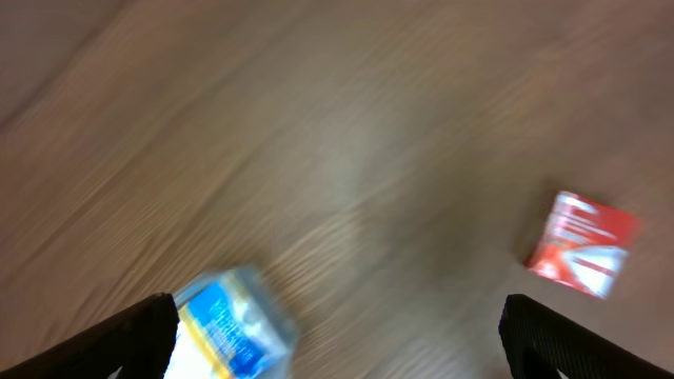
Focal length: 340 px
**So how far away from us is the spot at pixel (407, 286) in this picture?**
approximately 15.1 in

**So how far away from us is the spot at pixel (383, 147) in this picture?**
approximately 15.2 in

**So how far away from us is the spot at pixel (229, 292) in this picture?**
approximately 14.8 in

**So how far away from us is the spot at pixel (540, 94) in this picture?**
approximately 14.2 in

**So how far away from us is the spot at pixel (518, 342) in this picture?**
approximately 3.4 in

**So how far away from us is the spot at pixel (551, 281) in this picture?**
approximately 14.2 in

